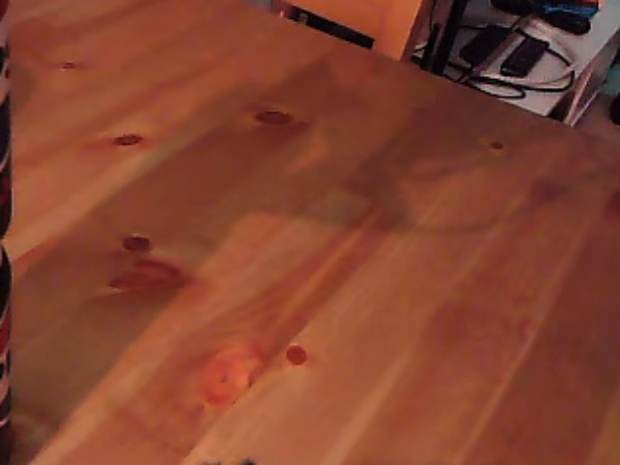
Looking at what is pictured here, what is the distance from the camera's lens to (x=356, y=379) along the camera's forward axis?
41.8 centimetres

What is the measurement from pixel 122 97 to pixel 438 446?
0.325 metres

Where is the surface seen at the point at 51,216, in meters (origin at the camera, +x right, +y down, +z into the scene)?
(-0.139, -0.009, 0.470)

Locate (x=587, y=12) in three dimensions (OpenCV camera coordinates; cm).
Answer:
(53.7, -42.7, 187.3)

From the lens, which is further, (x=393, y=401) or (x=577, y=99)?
(x=577, y=99)

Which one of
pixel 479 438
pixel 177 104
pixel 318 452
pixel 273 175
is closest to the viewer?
pixel 318 452

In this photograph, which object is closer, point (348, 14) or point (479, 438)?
point (479, 438)

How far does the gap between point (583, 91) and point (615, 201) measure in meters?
1.359

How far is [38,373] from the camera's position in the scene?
1.234ft

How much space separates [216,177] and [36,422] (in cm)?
22.1

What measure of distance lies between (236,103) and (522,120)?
0.699 feet

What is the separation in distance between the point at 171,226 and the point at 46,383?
5.44 inches

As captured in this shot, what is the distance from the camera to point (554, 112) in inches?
62.63

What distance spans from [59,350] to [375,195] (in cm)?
23.7

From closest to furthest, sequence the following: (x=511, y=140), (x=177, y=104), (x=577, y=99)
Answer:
(x=177, y=104) < (x=511, y=140) < (x=577, y=99)

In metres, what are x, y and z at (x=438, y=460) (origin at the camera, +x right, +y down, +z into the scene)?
(0.055, 0.099, 0.388)

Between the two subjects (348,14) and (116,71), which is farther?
(348,14)

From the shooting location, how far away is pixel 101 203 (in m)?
0.490

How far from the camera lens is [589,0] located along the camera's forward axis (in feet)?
6.287

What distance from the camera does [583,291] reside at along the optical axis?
51.6 centimetres

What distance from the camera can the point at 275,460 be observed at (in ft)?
1.206

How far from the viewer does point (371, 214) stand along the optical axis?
21.16 inches

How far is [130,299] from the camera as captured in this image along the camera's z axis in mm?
430
